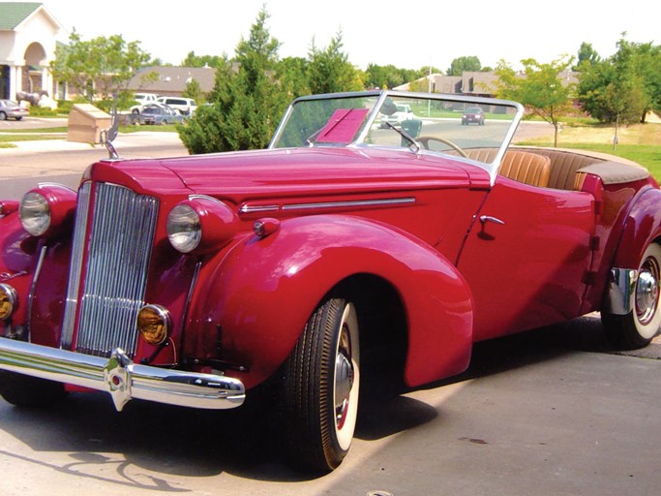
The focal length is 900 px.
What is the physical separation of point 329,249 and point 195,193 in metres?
0.61

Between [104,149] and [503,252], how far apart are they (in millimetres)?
25324

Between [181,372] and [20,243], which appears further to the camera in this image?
[20,243]

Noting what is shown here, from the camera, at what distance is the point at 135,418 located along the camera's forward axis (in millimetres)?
4301

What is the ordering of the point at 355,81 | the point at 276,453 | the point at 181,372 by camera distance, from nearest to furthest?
the point at 181,372
the point at 276,453
the point at 355,81

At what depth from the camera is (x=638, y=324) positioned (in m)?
5.83

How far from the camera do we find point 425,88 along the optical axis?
132ft

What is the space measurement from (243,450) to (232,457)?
0.09 metres

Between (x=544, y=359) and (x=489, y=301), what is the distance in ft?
3.68

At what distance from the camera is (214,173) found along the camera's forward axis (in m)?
3.86

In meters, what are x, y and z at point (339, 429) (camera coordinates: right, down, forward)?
(0.04, 0.75, 3.75)

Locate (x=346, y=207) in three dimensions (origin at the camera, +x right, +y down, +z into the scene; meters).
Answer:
(0.07, -0.18, 4.11)

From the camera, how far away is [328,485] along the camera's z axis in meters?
3.52

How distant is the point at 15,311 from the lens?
155 inches

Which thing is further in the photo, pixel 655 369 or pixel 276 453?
pixel 655 369

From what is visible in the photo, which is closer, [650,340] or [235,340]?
[235,340]

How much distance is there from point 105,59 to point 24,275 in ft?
111

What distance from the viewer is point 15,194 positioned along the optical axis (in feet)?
45.0

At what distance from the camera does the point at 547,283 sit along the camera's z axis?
509cm

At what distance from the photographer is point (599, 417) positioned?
4531mm

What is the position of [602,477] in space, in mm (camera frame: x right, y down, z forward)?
(1116, 939, 3707)

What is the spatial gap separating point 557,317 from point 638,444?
4.08ft

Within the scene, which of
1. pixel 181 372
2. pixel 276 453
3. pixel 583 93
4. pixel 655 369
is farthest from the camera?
pixel 583 93
